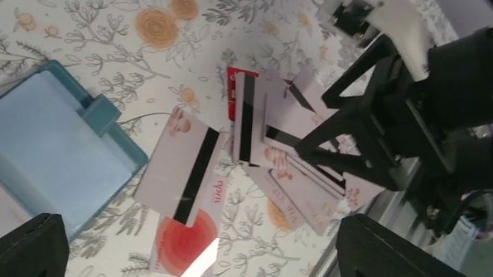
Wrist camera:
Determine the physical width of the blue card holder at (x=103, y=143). Approximately 9.8 cm.
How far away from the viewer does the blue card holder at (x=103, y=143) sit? About 25.1 cm.
